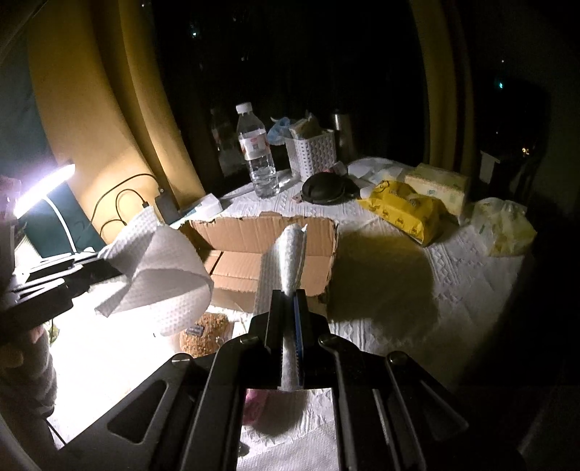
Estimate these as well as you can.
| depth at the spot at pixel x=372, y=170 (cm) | 45.2 |
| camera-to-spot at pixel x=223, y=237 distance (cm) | 37.5 |
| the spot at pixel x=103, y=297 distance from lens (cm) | 13.2 |
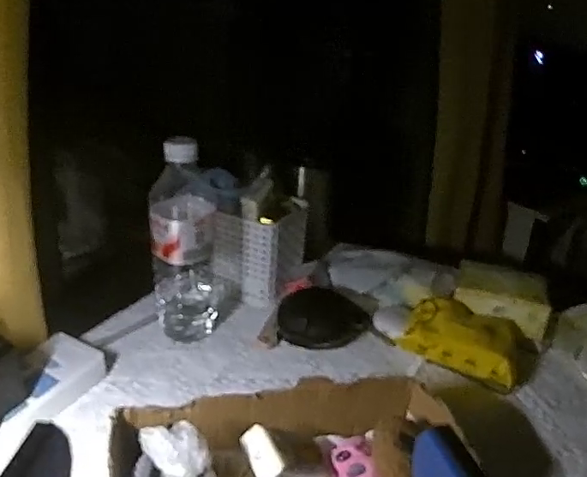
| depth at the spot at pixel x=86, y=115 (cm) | 60.0 |
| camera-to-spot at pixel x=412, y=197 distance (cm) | 106.3 |
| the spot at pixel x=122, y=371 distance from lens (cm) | 51.8 |
